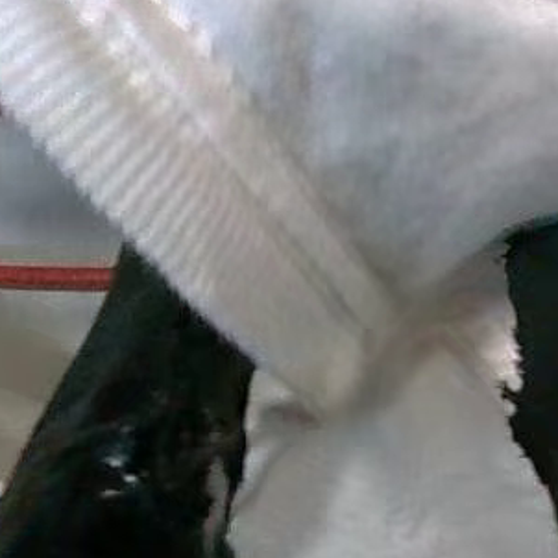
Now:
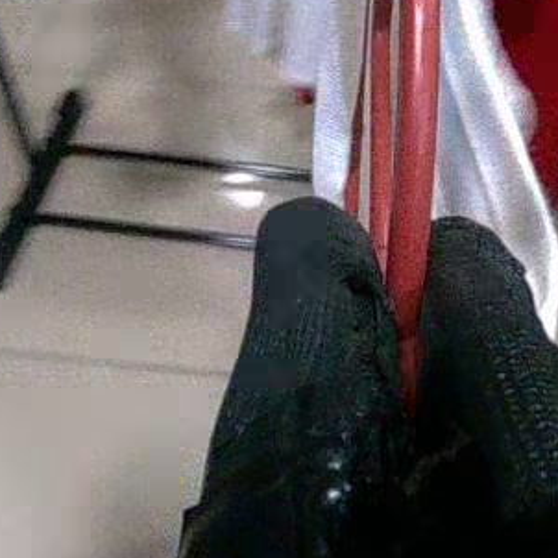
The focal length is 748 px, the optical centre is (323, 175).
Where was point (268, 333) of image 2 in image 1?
on the gripper
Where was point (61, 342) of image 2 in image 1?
hidden
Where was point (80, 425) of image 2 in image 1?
hidden
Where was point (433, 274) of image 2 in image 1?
on the gripper
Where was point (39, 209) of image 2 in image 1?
hidden
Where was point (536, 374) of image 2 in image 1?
on the gripper
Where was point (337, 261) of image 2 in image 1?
on the gripper
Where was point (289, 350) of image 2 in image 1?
on the gripper
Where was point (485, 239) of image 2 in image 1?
on the gripper
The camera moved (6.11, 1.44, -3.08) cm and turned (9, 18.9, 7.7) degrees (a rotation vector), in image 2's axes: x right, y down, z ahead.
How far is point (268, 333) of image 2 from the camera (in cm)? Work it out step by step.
In image 1: it moves with the camera, so can't triangulate
Depth ≈ 6.7 cm
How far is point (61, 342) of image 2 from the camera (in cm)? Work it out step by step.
In image 1: hidden, so can't triangulate
Depth ≈ 94.7 cm
